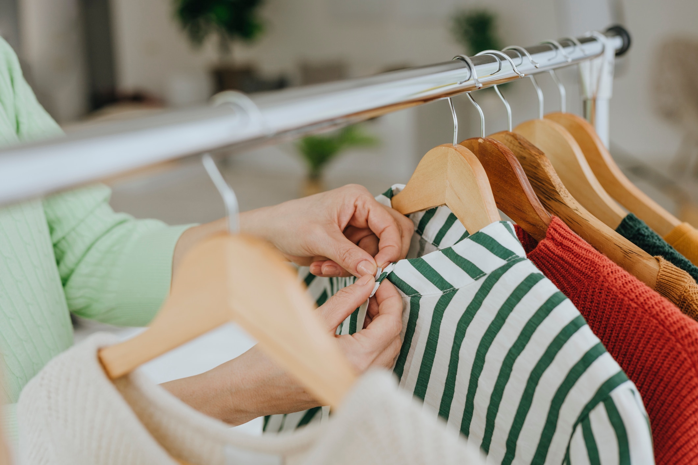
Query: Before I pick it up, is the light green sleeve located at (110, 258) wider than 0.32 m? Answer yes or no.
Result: No.
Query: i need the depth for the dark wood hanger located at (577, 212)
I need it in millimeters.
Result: 617 mm.
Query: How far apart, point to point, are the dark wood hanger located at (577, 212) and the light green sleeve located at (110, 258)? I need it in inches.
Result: 20.3 in.
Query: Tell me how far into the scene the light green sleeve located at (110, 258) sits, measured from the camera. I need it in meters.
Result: 0.793 m.
